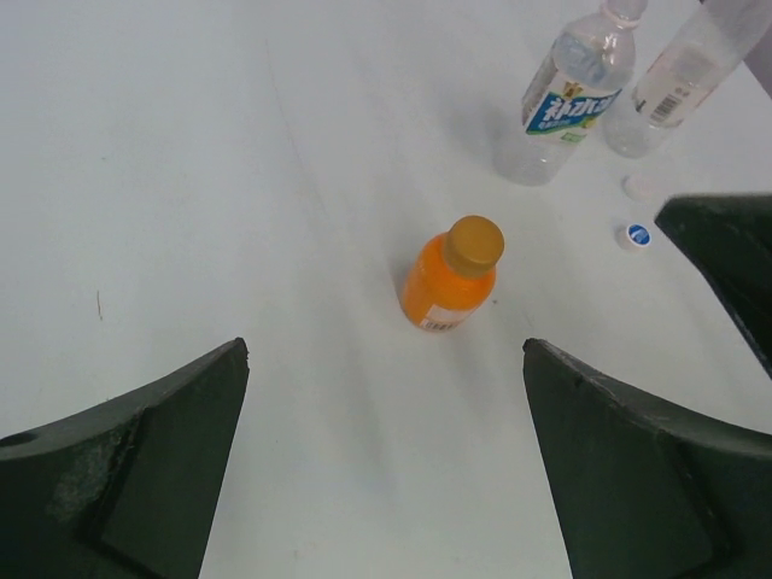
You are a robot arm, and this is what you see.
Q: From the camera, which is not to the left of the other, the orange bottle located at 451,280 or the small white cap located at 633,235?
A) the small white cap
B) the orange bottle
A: A
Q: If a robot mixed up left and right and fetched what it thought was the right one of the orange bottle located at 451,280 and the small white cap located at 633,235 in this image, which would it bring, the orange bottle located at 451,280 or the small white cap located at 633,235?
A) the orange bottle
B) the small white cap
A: A
